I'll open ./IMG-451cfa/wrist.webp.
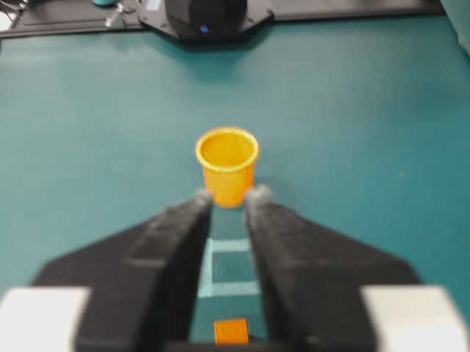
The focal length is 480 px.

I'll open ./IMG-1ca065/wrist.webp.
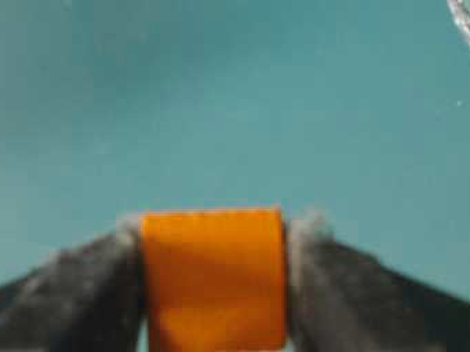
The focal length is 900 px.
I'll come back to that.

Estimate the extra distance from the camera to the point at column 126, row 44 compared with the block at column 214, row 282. 0.170 m more distance.
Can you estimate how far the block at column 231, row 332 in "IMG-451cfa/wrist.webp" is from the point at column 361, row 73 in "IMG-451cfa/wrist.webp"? They're about 0.414 m apart.
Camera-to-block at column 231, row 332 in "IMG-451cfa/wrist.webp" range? The block at column 231, row 332 in "IMG-451cfa/wrist.webp" sits about 0.356 m away.
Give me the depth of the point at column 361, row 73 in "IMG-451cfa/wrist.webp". Roughly 0.631 m from the viewpoint.
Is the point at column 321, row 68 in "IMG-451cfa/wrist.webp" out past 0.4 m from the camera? Yes.
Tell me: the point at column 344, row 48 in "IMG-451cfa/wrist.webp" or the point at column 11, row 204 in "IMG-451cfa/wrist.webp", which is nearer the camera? The point at column 11, row 204 in "IMG-451cfa/wrist.webp" is closest.
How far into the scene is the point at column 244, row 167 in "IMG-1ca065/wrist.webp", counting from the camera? Close to 0.310 m.
